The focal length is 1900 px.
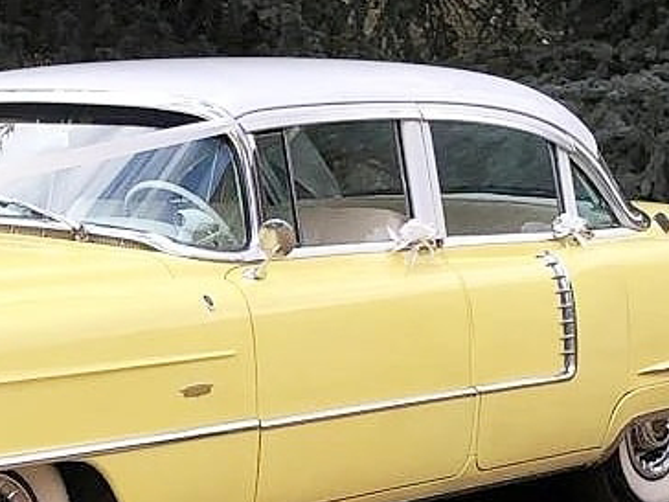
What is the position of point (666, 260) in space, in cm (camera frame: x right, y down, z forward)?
(124, 3, 733)

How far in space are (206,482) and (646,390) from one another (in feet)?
7.36

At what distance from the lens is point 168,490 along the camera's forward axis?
212 inches

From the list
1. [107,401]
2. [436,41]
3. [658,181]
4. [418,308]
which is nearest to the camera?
[107,401]

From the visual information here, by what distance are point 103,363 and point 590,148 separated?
9.37 ft

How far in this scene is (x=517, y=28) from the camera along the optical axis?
1194cm

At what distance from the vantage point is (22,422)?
5.00 metres

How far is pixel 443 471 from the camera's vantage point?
6334 millimetres

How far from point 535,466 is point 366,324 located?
1069 millimetres

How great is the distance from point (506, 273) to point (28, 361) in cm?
215

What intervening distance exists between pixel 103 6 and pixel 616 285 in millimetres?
5080

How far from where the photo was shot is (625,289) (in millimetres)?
7086

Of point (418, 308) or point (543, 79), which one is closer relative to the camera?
point (418, 308)

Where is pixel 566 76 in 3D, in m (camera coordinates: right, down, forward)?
(1.34, -1.01, 11.24)

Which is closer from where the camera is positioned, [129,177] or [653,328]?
[129,177]

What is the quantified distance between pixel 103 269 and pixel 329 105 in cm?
121

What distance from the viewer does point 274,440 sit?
18.6 feet

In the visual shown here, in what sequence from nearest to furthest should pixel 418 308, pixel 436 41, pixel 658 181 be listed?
pixel 418 308, pixel 658 181, pixel 436 41

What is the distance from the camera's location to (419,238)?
6353 millimetres

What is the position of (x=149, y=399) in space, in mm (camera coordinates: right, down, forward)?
(-518, 419, 5329)

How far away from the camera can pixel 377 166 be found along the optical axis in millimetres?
6545

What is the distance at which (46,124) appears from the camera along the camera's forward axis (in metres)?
6.24
